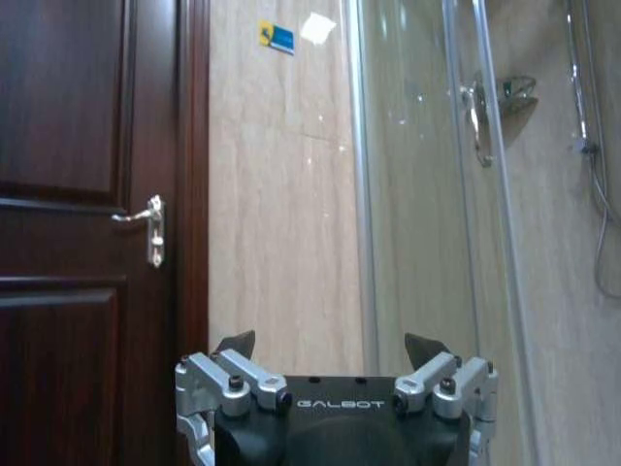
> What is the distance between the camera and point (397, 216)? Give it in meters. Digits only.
0.958
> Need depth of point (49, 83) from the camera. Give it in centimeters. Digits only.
79.3
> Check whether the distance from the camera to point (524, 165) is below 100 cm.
no
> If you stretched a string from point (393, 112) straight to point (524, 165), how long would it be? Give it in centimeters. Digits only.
80.9
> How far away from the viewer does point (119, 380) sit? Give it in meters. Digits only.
0.785
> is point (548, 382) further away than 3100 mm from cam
no
